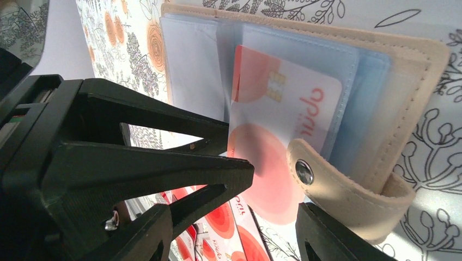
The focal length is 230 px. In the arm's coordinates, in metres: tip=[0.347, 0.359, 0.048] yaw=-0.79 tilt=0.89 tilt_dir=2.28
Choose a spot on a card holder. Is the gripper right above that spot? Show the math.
Card holder: pixel (360, 192)
Going straight down, the gripper lands at: (285, 188)
Gap right in the picture ≈ 0.036 m
Gap up in the picture ≈ 0.022 m
Picture right, in the arm's axes = (cos(yaw), sin(yaw)) = (cos(-0.79), sin(-0.79)) = (0.704, -0.710)
Picture up, in the arm's axes = (-sin(yaw), cos(yaw)) = (0.710, 0.704)
Move = gap right · picture right + gap up · picture up = 0.036 · (0.704, -0.710) + 0.022 · (0.710, 0.704) = (0.041, -0.010) m
Target = tip + move = (0.347, 0.359) + (0.041, -0.010) = (0.388, 0.349) m
Length of the move = √(0.041² + (-0.010)²) = 0.042 m
Lined up (within 0.02 m)? 0.042 ≥ 0.02, so no
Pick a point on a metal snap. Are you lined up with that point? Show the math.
Metal snap: pixel (303, 169)
Going straight down, the gripper lands at: (285, 188)
Gap right in the picture ≈ 0.015 m
Gap up in the picture ≈ 0.021 m
Picture right, in the arm's axes = (cos(yaw), sin(yaw)) = (cos(-0.79), sin(-0.79)) = (0.704, -0.710)
Picture up, in the arm's axes = (-sin(yaw), cos(yaw)) = (0.710, 0.704)
Move = gap right · picture right + gap up · picture up = 0.015 · (0.704, -0.710) + 0.021 · (0.710, 0.704) = (0.025, 0.004) m
Target = tip + move = (0.347, 0.359) + (0.025, 0.004) = (0.372, 0.363) m
Length of the move = √(0.025² + 0.004²) = 0.025 m
Lined up (within 0.02 m)? 0.025 ≥ 0.02, so no
